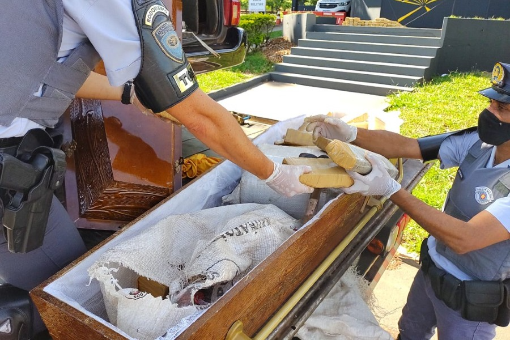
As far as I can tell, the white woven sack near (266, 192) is 6 feet from the camera.
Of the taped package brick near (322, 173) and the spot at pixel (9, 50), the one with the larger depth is the taped package brick near (322, 173).
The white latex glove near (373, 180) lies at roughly 6 feet from the camera.
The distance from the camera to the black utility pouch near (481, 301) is 6 feet.
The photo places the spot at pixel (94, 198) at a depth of 6 feet.
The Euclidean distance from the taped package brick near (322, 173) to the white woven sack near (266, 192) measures 1 foot.
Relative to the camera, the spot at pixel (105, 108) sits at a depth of 6 feet.
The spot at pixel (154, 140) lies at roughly 6 feet from the camera.
